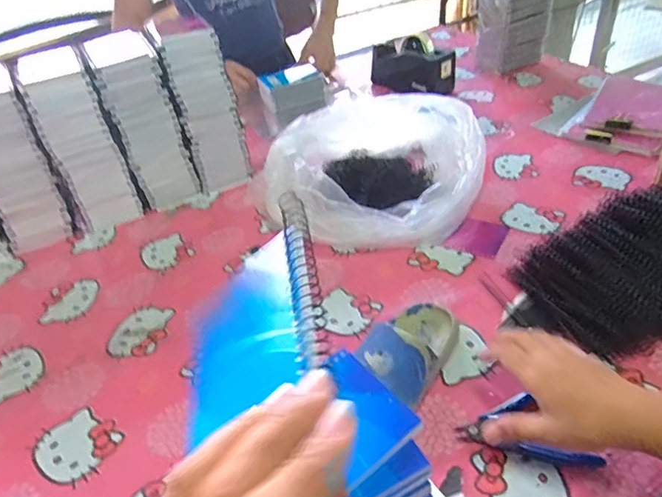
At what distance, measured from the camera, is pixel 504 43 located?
1145mm

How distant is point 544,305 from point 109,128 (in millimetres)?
657

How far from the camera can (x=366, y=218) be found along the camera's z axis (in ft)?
2.22

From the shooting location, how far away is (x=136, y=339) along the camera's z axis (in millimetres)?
617

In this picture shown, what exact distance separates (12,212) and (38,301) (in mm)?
167

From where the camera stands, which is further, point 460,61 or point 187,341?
point 460,61

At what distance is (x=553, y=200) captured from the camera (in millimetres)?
754

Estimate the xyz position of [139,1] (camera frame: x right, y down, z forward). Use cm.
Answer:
(-46.0, -59.1, 119.1)

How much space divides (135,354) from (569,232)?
549mm

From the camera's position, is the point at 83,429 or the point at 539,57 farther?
the point at 539,57

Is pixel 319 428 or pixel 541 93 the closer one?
pixel 319 428

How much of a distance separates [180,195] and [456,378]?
56.5cm

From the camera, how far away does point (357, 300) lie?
62.8 cm

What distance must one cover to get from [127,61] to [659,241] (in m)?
0.73

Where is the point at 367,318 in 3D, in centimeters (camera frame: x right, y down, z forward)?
(4.5, 8.4, 59.6)

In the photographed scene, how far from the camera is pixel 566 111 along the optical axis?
997 mm

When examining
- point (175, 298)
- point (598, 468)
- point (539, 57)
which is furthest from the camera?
point (539, 57)

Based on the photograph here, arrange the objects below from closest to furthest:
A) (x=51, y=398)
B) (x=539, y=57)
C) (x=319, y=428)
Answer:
(x=319, y=428), (x=51, y=398), (x=539, y=57)

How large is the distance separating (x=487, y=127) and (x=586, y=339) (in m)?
0.55

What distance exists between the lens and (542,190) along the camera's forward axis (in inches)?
30.53

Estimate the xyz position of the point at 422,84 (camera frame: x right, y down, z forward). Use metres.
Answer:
(0.204, -0.365, 1.094)

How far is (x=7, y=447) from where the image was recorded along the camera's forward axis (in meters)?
0.52

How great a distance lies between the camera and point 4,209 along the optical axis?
2.479 feet
